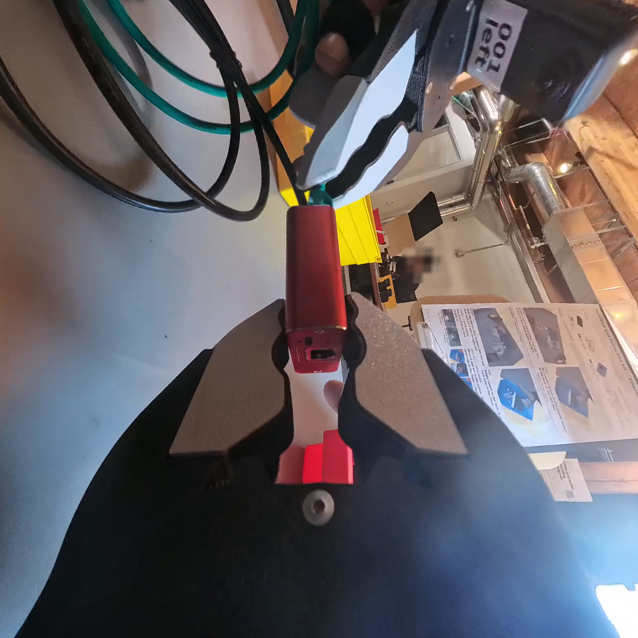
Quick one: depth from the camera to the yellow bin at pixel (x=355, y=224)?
Approx. 16.6 inches.
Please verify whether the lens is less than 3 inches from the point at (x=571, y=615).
Yes.
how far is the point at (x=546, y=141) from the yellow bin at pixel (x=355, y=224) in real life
Approx. 227.8 inches.
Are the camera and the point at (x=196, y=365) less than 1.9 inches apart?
No.
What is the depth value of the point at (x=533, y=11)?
Approx. 5.4 inches.
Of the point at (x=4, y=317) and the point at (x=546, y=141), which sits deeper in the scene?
The point at (x=546, y=141).
